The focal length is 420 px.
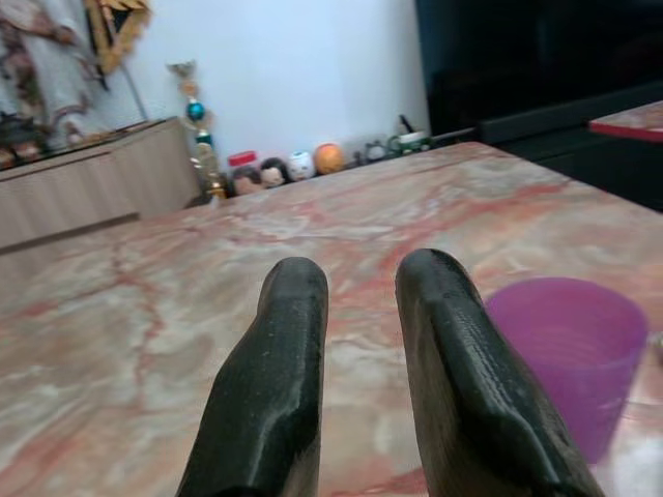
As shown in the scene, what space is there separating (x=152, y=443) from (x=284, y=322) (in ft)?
0.985

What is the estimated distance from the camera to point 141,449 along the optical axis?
306 millimetres

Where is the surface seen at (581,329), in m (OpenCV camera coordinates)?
(0.138, 0.045, 0.226)

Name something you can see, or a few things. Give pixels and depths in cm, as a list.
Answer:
- cup (575, 356): 23.2 cm

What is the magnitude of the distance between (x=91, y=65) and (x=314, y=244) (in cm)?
126.7

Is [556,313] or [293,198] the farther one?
[293,198]

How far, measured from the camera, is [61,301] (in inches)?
24.13

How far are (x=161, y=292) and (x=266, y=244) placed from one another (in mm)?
161

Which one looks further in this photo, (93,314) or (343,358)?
(93,314)

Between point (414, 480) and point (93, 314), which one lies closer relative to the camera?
point (414, 480)

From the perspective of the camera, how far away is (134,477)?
0.284 m

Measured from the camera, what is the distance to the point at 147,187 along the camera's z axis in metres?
1.132

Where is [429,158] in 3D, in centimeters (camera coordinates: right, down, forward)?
(20.7, -19.0, 87.9)

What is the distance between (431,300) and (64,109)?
4.915 ft

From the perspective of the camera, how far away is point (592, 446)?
0.673 feet

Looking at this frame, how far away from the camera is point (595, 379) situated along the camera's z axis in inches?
7.07

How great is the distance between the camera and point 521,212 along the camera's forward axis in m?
0.525

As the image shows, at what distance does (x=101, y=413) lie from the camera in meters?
0.354
